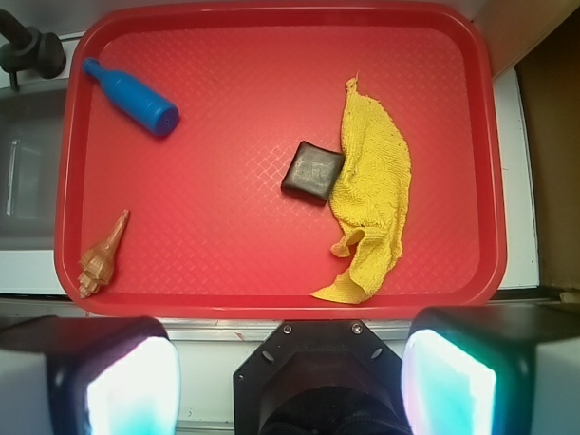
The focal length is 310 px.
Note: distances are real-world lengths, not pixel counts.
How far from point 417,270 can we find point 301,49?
245 millimetres

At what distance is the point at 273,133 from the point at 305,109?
0.04 meters

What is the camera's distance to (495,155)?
29.2 centimetres

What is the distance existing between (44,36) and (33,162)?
0.14 metres

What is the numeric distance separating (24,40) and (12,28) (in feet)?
0.06

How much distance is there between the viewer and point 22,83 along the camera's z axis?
32.1 centimetres

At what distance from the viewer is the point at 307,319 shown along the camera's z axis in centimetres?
27.9

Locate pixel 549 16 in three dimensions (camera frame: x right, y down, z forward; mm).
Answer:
(210, -162, 228)

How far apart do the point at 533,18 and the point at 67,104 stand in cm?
44.2

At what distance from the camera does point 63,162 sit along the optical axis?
29.2cm

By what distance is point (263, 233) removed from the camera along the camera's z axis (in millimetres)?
295

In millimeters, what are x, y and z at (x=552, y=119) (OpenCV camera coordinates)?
(245, -92, 276)

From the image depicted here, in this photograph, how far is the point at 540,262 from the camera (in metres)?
0.30

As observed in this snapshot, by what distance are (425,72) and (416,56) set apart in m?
0.02

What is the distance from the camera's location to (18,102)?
1.048ft

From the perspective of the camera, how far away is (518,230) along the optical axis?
302mm

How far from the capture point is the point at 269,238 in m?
0.29

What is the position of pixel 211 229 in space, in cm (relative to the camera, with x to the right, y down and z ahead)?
(-7.5, 1.1, 29.5)
